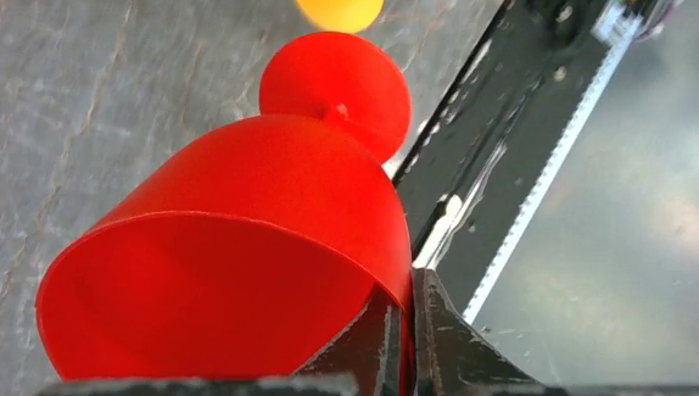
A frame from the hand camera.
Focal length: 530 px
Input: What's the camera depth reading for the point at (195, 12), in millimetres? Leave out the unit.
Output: 389
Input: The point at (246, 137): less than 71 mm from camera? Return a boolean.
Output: false
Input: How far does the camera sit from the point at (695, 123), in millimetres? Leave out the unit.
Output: 533
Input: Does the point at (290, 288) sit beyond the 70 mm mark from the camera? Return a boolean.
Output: true
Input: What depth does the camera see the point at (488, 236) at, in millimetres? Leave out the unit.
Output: 459
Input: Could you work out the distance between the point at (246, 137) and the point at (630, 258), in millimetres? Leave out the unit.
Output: 497
